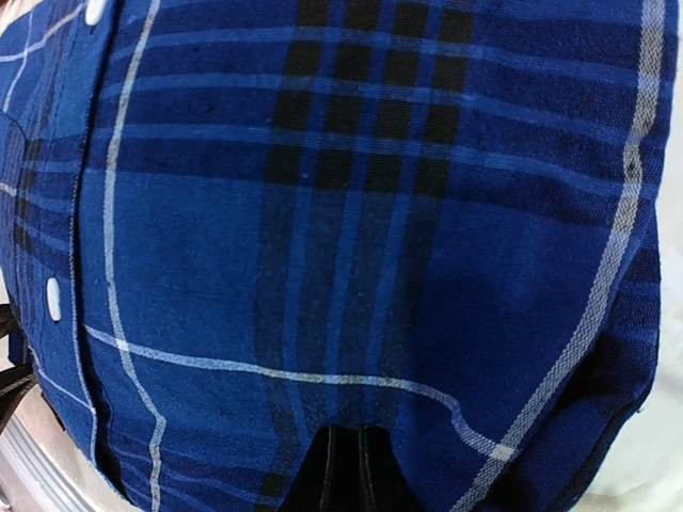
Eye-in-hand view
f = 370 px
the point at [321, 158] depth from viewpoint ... 8.9 centimeters
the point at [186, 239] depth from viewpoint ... 9.9 centimeters
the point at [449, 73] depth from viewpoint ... 8.2 centimeters
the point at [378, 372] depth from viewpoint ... 9.8 centimeters
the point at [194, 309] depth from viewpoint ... 10.2 centimeters
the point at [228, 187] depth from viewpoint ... 9.3 centimeters
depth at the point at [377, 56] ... 8.3 centimeters
